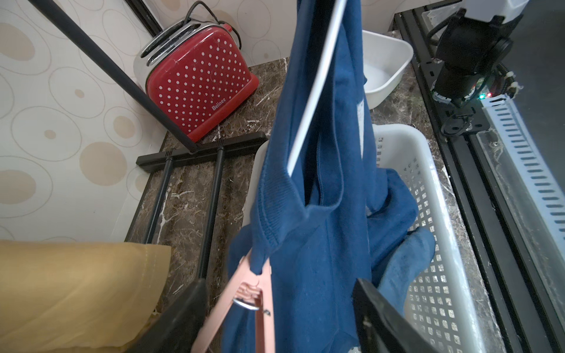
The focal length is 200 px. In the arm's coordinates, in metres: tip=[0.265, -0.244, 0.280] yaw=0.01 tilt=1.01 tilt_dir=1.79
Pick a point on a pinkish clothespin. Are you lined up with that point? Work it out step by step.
Pinkish clothespin: at (245, 294)
Going straight down, the gripper lands at: (315, 289)
Error right in the image ≈ -0.019 m
Error up in the image ≈ -0.003 m
Image right, in the arm's axes = (cos(yaw), sin(yaw)) = (cos(0.01), sin(0.01)) = (1.000, 0.010)
Image up, in the arm's axes = (-sin(yaw), cos(yaw)) = (-0.010, 1.000)
Move = error right × image right + error up × image up = -0.019 × (1.000, 0.010) + (-0.003) × (-0.010, 1.000) = (-0.019, -0.003) m
New position = tip + move = (0.265, -0.244) + (-0.019, -0.003) = (0.246, -0.247) m
Length of the move = √((-0.019)² + (-0.003)²) = 0.019 m
Lined up (within 0.02 m)? 0.019 < 0.02, so yes
